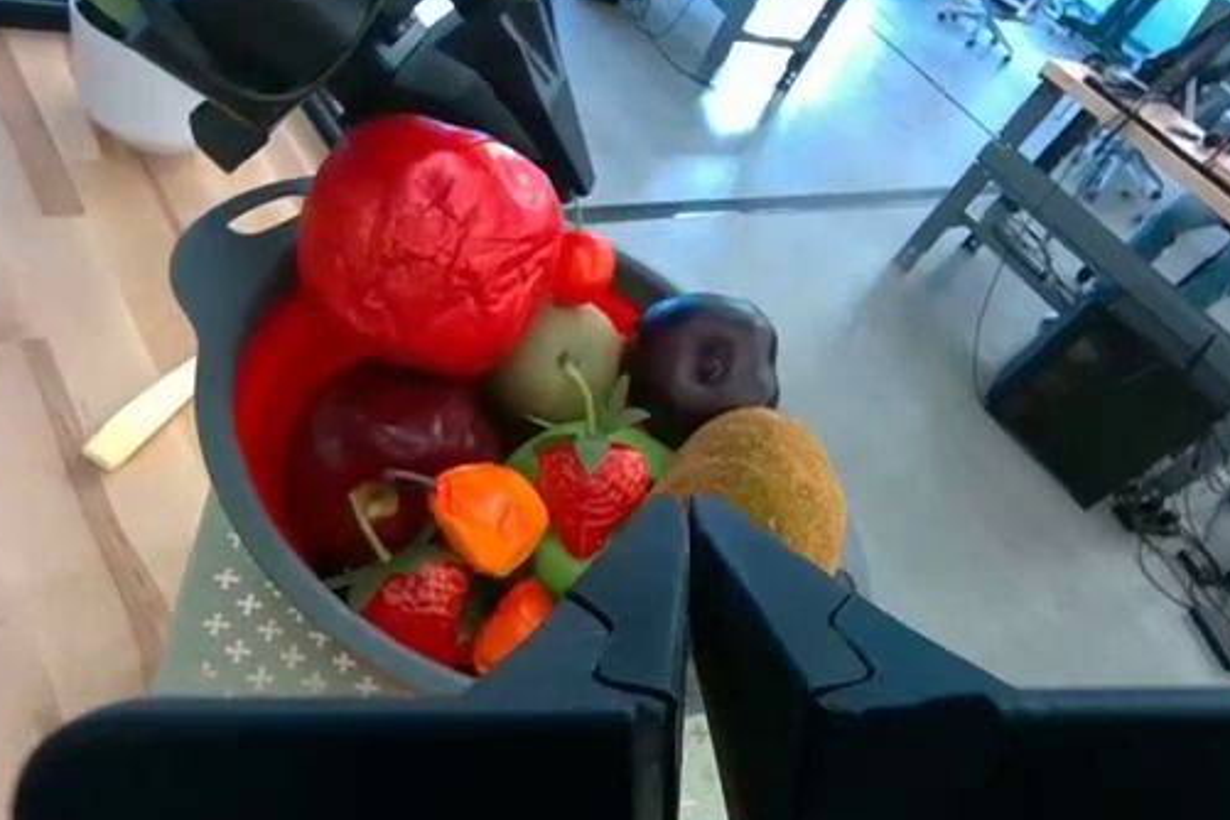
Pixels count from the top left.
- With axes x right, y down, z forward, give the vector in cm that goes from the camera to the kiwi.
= [3.6, 2.1, 21.6]
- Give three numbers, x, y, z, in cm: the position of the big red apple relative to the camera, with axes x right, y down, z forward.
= [-5.5, -4.4, 22.4]
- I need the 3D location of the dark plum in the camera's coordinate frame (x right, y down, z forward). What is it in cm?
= [2.6, -1.6, 27.1]
